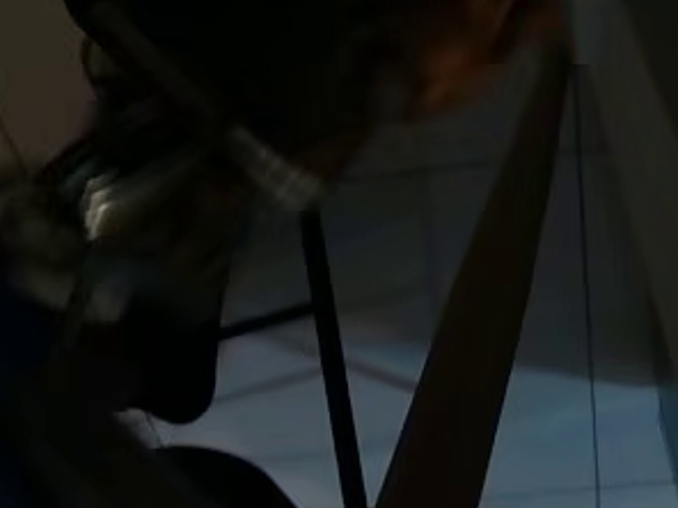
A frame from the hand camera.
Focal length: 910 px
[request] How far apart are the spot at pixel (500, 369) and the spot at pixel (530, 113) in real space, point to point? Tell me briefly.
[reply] The distance is about 11.2 in.
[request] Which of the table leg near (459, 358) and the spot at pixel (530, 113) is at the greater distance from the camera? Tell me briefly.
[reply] The spot at pixel (530, 113).
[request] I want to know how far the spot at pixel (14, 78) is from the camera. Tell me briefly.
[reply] Looks like 36.7 in.
